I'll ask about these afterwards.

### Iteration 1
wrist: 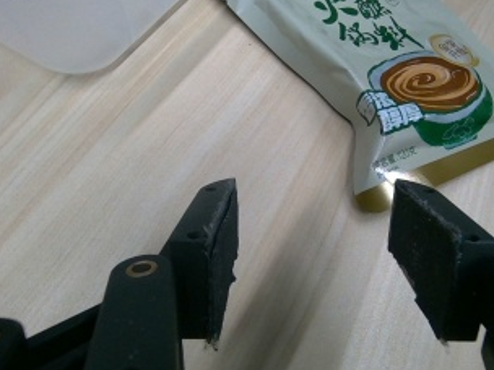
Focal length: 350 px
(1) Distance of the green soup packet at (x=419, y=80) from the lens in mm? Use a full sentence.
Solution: The green soup packet at (x=419, y=80) has a depth from the camera of 157 mm.
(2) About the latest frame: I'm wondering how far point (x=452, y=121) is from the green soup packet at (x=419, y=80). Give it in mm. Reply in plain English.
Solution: Straight-line distance, the green soup packet at (x=419, y=80) to point (x=452, y=121): 25 mm.

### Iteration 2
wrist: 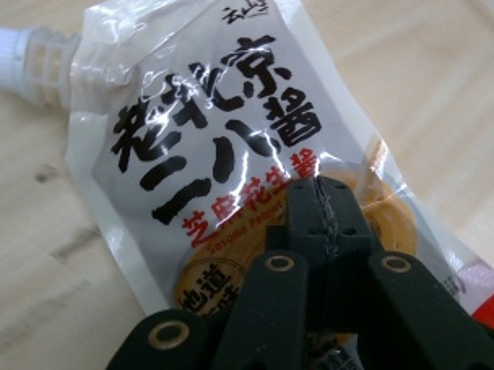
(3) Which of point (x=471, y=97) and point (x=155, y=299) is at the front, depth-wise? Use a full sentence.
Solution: Of point (x=155, y=299) and point (x=471, y=97), the one nearer the lens is point (x=155, y=299).
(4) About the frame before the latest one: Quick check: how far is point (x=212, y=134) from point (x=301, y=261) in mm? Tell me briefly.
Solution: Point (x=212, y=134) and point (x=301, y=261) sit about 69 mm from each other.
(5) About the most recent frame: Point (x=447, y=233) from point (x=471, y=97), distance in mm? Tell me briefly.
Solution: Going straight from point (x=447, y=233) to point (x=471, y=97) covers 56 mm.

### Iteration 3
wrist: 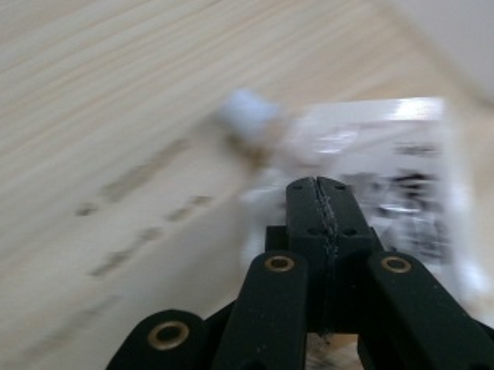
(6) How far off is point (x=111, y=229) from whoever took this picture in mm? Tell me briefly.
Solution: The z-distance from the camera to point (x=111, y=229) is 145 mm.
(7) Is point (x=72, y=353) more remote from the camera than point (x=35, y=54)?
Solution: No.
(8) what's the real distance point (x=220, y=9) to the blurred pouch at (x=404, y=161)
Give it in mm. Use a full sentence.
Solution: The 3D distance between point (x=220, y=9) and the blurred pouch at (x=404, y=161) comes to 118 mm.

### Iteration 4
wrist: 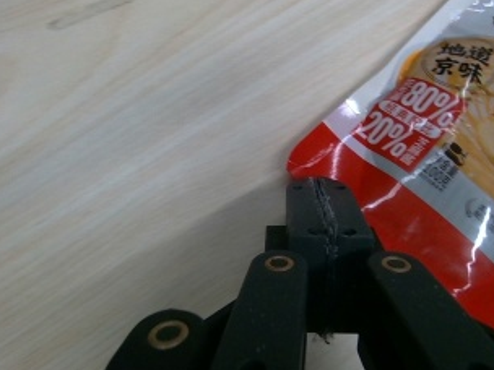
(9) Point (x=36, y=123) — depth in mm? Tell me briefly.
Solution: The distance between the lens and point (x=36, y=123) is 123 mm.
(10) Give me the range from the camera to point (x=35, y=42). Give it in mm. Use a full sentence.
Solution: Seen from the camera, point (x=35, y=42) lies at a depth of 129 mm.
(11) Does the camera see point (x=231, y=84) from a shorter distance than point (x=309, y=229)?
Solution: No.
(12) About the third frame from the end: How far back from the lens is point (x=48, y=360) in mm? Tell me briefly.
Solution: Point (x=48, y=360) is at a depth of 105 mm.
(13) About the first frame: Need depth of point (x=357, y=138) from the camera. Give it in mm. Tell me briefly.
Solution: The camera sees point (x=357, y=138) at a depth of 154 mm.

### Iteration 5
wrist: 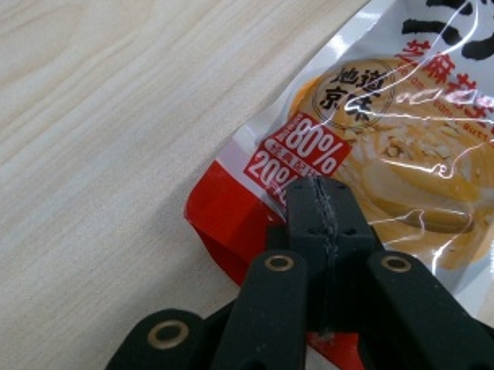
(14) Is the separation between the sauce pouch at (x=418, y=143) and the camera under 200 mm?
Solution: Yes.

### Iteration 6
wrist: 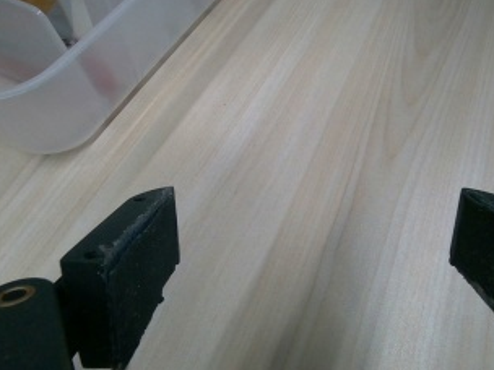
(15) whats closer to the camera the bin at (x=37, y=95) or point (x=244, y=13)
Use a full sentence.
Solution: Of the two, the bin at (x=37, y=95) and point (x=244, y=13), the one nearest the camera is the bin at (x=37, y=95).
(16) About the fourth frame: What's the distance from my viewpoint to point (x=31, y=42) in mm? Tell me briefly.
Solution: The distance between the lens and point (x=31, y=42) is 129 mm.
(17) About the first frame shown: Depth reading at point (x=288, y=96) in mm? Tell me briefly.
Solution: From the lens, point (x=288, y=96) is about 172 mm away.
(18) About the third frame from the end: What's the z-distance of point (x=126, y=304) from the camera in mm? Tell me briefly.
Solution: In camera coordinates, point (x=126, y=304) has a depth of 111 mm.
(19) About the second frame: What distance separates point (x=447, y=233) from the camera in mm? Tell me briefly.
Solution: The depth of point (x=447, y=233) is 115 mm.
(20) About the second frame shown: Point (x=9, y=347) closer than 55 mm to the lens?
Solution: No.
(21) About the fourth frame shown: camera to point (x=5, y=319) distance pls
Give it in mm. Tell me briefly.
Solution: Point (x=5, y=319) is at a depth of 112 mm.
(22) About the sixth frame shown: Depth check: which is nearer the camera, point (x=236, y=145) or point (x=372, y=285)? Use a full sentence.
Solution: From the camera's viewpoint, the closer of point (x=236, y=145) and point (x=372, y=285) is point (x=372, y=285).
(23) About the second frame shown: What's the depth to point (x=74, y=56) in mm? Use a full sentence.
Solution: From the look of it, point (x=74, y=56) is 113 mm from the camera.
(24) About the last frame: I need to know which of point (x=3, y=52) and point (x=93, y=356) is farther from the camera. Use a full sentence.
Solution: Between point (x=3, y=52) and point (x=93, y=356), the object deeper in the scene is point (x=3, y=52).
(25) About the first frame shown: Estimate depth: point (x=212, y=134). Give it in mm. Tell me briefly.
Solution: Along the camera's viewing axis, point (x=212, y=134) is 162 mm out.
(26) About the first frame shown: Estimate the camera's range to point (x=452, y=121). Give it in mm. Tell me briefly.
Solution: The camera depth at point (x=452, y=121) is 148 mm.
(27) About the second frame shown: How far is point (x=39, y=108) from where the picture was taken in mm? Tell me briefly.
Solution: Point (x=39, y=108) has a depth from the camera of 123 mm.
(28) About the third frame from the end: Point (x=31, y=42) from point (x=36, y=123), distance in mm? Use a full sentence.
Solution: The real-world distance between point (x=31, y=42) and point (x=36, y=123) is approximately 30 mm.
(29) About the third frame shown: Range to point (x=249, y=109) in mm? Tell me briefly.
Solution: In camera coordinates, point (x=249, y=109) has a depth of 161 mm.
